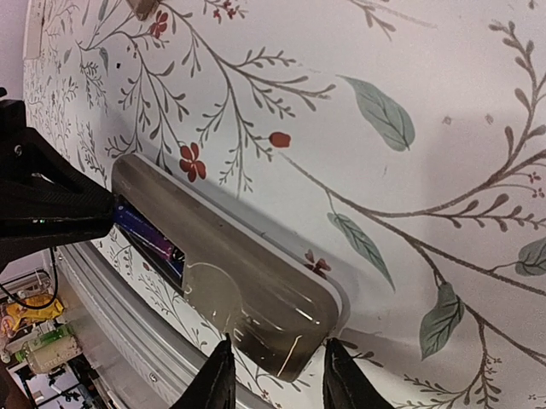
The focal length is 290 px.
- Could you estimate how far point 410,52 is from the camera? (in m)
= 0.06
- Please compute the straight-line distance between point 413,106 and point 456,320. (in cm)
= 6
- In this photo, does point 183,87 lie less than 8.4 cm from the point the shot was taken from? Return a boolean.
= false
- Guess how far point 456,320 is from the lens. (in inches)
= 3
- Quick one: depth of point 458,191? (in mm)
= 66
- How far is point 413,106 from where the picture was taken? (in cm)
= 7
